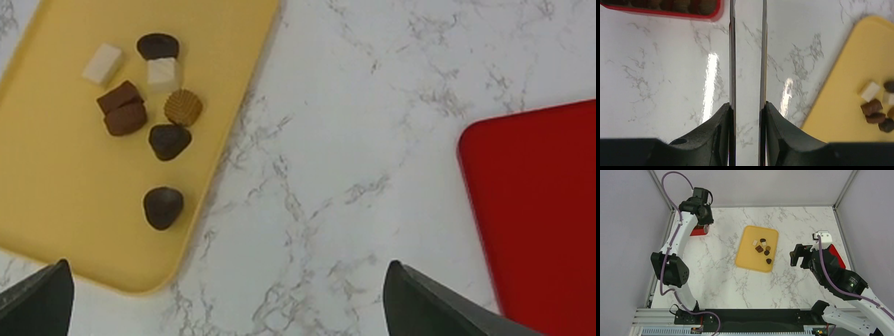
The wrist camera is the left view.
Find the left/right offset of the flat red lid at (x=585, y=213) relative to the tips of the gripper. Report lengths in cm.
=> Probably 25.3 cm right.
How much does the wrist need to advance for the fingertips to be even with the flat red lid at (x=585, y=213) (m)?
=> Estimated 0.169 m.
